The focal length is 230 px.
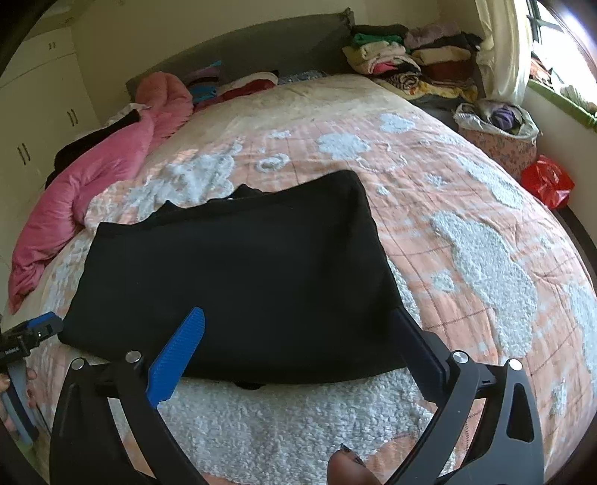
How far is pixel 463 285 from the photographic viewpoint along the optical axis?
0.523ft

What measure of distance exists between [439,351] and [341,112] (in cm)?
69.2

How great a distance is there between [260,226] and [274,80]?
1.665 metres

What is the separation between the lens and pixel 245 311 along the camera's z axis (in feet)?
0.554

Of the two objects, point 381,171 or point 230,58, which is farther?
point 230,58

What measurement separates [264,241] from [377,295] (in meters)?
0.118

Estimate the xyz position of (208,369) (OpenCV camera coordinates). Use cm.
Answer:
(-6.6, 9.3, 14.4)

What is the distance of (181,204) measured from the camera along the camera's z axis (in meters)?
0.355

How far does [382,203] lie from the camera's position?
0.844ft

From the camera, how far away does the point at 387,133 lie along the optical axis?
0.415m

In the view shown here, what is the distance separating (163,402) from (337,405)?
0.464ft

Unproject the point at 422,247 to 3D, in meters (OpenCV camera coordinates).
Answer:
(0.123, 0.002, 0.201)

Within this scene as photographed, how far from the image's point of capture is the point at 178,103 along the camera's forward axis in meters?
1.174

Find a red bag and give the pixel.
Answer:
[546,180]

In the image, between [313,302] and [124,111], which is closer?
[313,302]

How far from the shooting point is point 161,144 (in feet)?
2.813

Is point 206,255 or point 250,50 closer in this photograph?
point 206,255

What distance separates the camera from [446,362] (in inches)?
2.50
